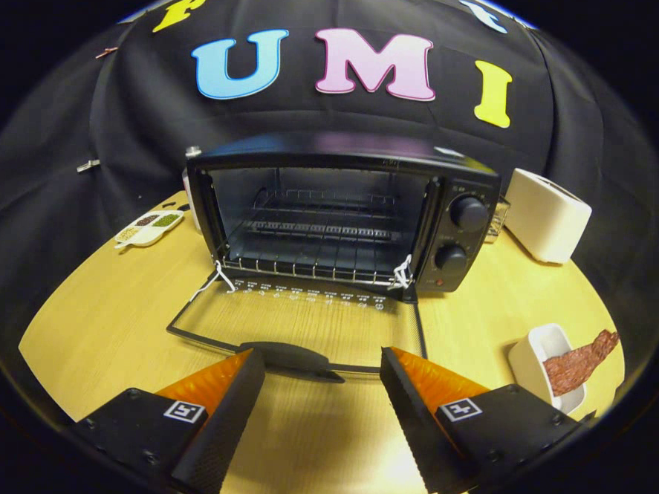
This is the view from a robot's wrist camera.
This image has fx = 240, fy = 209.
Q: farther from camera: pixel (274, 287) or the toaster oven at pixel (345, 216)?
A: the toaster oven at pixel (345, 216)
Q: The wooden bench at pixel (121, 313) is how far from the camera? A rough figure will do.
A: 27 cm
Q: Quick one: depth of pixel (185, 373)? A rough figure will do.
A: 20 cm
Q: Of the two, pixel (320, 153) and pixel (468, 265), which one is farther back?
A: pixel (468, 265)
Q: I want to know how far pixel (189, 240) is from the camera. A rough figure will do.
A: 43 cm
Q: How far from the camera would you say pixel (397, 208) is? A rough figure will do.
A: 41 cm
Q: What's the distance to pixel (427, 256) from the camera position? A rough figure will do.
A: 27 cm
